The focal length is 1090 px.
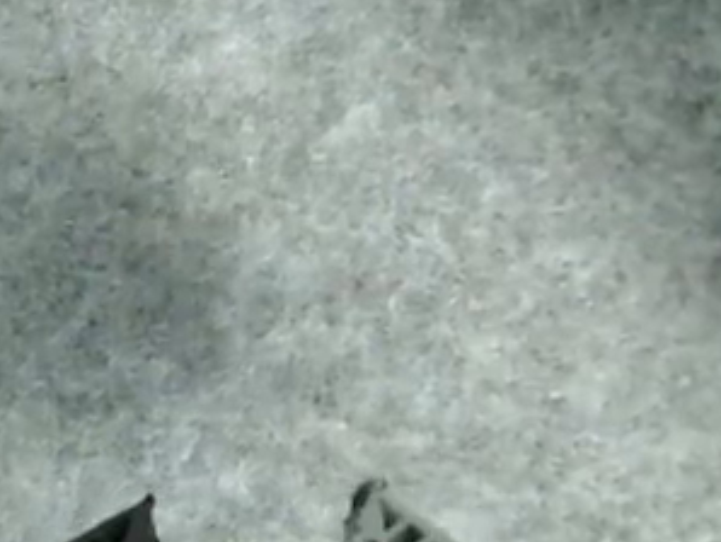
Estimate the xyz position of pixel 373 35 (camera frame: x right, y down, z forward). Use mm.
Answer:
(2, -36, 172)

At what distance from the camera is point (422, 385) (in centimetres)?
16.5

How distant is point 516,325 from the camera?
0.547 feet

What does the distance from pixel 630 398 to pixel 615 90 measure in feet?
0.15

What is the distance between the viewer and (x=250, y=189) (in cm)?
16.9

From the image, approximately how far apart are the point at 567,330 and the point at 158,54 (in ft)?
0.25

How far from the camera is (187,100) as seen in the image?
17.0 cm

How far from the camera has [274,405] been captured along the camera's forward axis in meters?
0.17

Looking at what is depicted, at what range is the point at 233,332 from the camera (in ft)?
0.54

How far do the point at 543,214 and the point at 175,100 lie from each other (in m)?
0.06

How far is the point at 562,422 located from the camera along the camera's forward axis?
16.5cm

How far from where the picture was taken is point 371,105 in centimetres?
17.1

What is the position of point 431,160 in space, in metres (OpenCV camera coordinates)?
(0.011, -0.016, 0.170)

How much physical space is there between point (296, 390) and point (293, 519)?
19mm

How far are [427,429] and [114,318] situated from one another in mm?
51

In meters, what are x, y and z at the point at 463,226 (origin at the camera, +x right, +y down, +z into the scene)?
(0.015, -0.007, 0.169)

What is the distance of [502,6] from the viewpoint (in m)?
0.17
